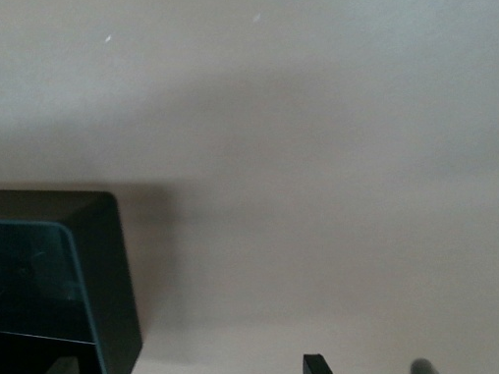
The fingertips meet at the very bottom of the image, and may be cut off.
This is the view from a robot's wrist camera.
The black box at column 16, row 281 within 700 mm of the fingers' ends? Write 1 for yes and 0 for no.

1

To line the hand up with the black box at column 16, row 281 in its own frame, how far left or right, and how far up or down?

left by 229 mm, down by 44 mm

